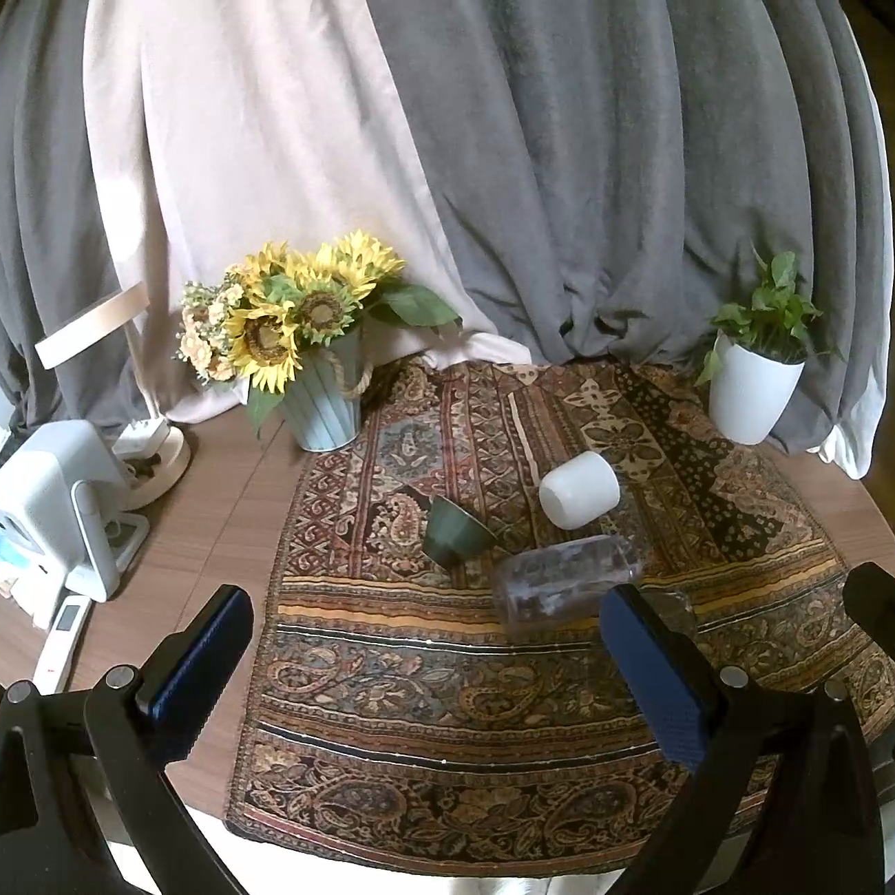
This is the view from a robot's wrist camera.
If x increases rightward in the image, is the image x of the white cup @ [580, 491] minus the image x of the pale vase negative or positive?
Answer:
Positive.
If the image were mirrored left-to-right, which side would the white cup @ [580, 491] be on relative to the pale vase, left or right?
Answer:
Left.
